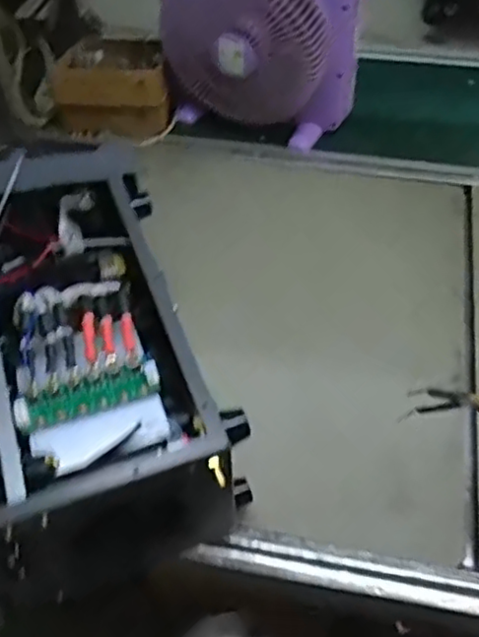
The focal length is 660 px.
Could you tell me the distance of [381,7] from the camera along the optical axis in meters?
1.272

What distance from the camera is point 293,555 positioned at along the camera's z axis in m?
0.690

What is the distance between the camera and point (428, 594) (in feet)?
2.182

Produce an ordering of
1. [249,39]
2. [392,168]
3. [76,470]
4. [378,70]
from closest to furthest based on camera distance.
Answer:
[76,470] → [249,39] → [392,168] → [378,70]

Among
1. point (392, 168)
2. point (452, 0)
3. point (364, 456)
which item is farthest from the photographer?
point (452, 0)

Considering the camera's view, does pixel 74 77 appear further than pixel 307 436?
Yes

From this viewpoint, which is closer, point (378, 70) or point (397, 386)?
point (397, 386)

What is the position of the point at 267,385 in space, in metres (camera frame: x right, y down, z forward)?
(0.035, 0.083, 0.812)

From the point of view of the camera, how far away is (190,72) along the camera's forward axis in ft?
3.477

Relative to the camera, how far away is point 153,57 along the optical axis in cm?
107.8

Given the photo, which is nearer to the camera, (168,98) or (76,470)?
(76,470)

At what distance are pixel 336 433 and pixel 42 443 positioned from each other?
357 millimetres

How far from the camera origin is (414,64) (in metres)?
1.222

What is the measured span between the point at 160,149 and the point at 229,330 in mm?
424

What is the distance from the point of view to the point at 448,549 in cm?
71.0

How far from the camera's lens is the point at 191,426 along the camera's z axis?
22.82 inches

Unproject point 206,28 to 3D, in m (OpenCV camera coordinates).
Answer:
(-0.049, -0.428, 0.974)

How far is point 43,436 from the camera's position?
0.583 m

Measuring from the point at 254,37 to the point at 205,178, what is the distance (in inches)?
8.42

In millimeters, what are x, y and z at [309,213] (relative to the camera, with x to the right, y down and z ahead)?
(98, -146, 917)

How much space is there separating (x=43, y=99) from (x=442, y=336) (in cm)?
76.4

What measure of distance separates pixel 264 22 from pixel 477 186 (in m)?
0.408

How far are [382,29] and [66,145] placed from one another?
0.663 meters
